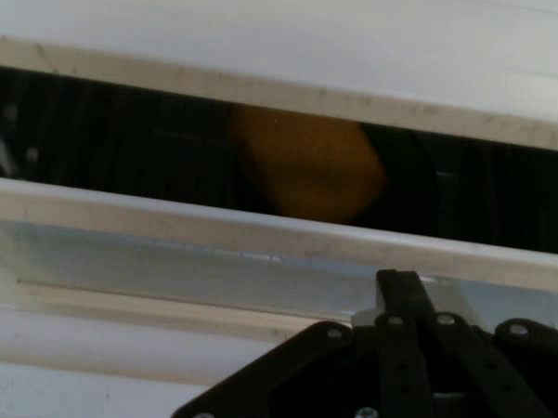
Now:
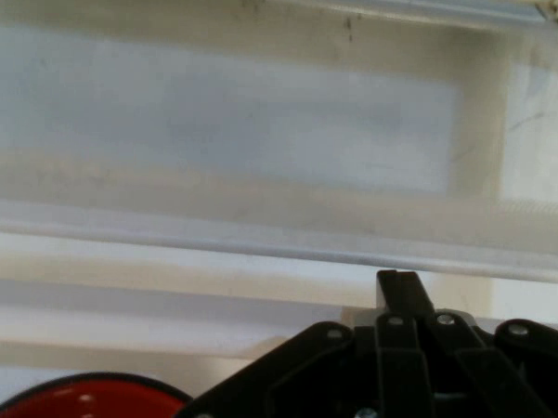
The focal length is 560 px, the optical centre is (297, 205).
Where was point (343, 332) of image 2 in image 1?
on the gripper
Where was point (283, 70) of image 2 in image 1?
hidden
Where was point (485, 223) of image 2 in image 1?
out of view
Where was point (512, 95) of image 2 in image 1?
hidden
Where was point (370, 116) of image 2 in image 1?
out of view
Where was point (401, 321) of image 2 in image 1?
on the gripper
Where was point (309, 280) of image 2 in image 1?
out of view
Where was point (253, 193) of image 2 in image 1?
out of view
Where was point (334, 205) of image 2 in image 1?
out of view
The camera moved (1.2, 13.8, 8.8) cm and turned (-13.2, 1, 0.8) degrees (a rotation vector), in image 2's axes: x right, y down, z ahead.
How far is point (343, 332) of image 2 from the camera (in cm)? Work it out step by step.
Same point in image 1: it moves with the camera, so can't triangulate
Depth by eye ≈ 13.3 cm
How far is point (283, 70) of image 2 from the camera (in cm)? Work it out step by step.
Same point in image 1: hidden, so can't triangulate
Depth by eye ≈ 38.7 cm
